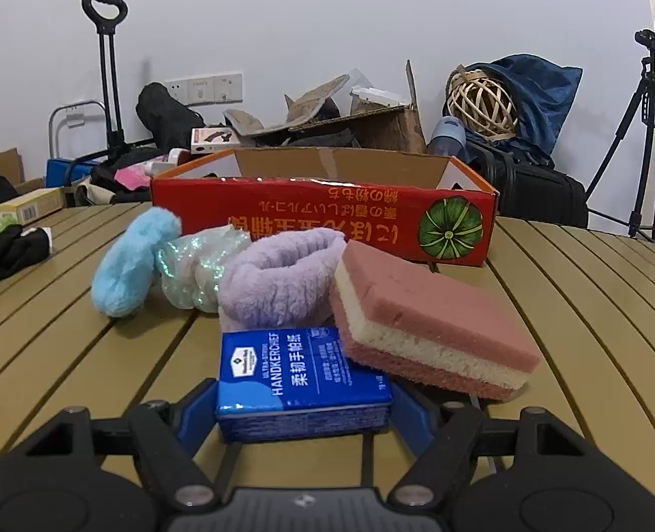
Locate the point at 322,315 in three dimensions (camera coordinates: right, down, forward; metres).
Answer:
(-0.003, 0.026, 0.201)

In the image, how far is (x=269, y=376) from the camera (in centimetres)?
13.7

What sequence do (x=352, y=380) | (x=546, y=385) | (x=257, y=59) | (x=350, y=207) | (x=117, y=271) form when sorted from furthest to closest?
(x=257, y=59)
(x=350, y=207)
(x=117, y=271)
(x=546, y=385)
(x=352, y=380)

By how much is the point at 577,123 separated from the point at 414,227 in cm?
104.3

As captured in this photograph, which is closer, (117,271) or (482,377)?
(482,377)

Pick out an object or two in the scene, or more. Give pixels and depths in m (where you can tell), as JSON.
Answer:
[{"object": "sponge", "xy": [431, 332], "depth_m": 0.145}, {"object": "glittery wad", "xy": [199, 267], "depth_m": 0.221}, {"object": "tissue pack", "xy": [303, 382], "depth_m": 0.135}, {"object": "red box", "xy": [325, 222]}]

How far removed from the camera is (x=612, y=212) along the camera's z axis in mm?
1009

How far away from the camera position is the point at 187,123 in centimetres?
93.6

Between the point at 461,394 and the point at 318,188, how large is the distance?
8.41 inches

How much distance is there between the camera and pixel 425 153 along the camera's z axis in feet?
2.225

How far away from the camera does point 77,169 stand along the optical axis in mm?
983

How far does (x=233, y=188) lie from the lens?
1.080ft

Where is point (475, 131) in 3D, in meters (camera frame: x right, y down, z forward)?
(0.375, -0.343, 0.851)

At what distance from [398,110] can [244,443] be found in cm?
64.7

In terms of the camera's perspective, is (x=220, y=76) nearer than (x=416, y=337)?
No

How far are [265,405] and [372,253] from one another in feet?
0.322

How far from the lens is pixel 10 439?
0.415 feet

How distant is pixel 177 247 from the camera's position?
0.228m
